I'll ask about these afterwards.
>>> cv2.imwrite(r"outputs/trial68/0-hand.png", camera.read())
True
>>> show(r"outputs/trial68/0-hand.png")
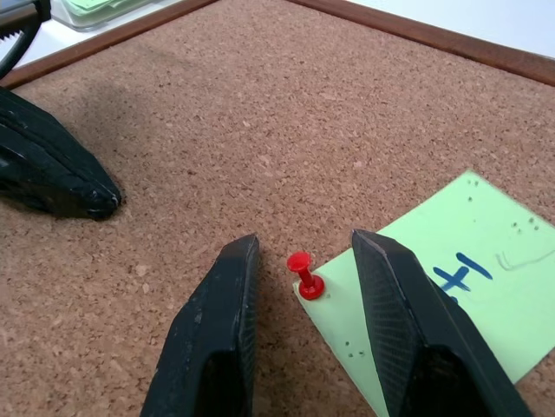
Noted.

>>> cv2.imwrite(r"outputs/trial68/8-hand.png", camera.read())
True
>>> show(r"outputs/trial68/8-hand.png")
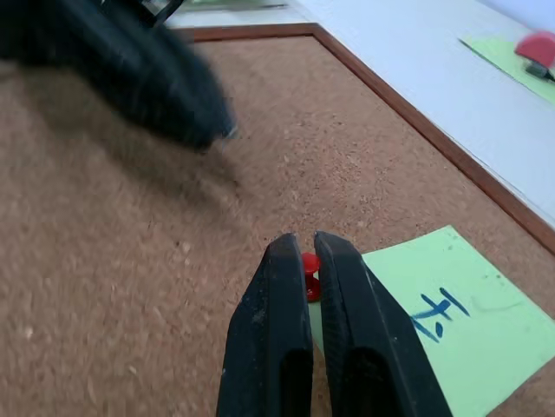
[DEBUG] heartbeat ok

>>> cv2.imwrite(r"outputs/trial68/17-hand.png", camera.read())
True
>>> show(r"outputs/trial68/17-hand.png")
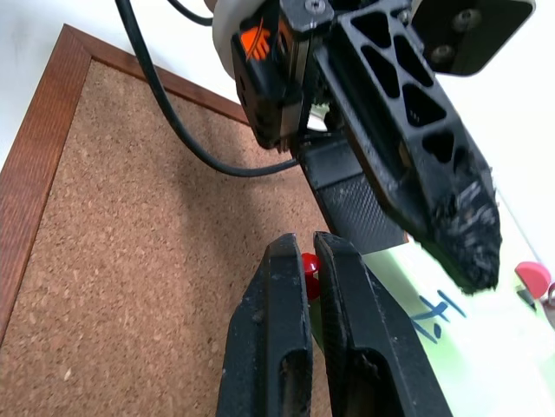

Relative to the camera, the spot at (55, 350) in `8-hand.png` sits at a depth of 4 in.
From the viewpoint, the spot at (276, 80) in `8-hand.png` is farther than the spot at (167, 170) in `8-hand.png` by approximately 3 in.
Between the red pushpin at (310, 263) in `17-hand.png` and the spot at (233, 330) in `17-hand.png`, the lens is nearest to the spot at (233, 330) in `17-hand.png`.
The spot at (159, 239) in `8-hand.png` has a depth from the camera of 5 in.
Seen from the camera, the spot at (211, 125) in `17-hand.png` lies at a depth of 9 in.
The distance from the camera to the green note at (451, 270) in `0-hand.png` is 4 in.
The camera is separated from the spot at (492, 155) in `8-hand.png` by 10 in.
